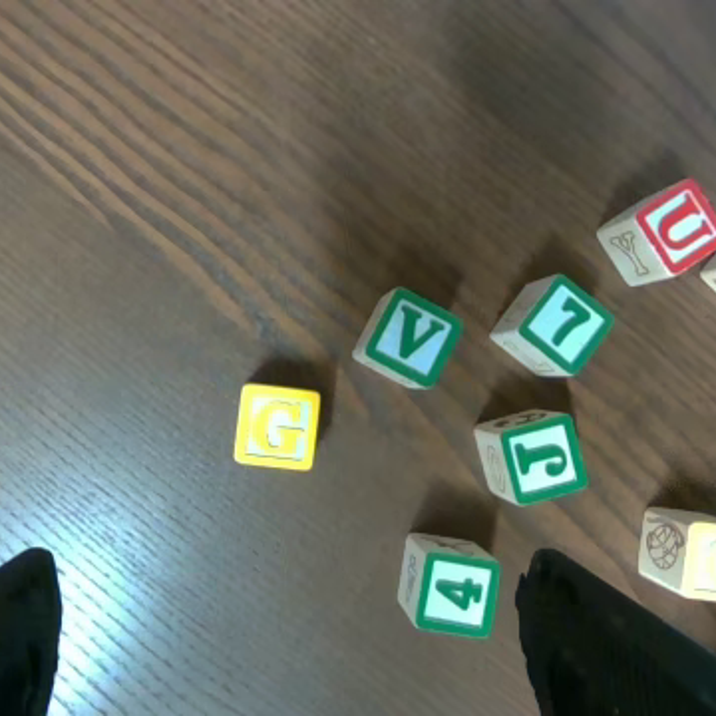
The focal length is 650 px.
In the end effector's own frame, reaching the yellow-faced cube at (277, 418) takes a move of 0.2 cm left, 5.6 cm down and 13.9 cm forward.
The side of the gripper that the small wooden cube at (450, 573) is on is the right.
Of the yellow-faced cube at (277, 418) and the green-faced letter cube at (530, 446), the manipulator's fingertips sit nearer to the yellow-faced cube.
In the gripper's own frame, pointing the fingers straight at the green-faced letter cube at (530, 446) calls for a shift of 9.5 cm right and 6.8 cm down.
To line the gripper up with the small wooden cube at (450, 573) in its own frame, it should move 6.4 cm right and 11.0 cm down.
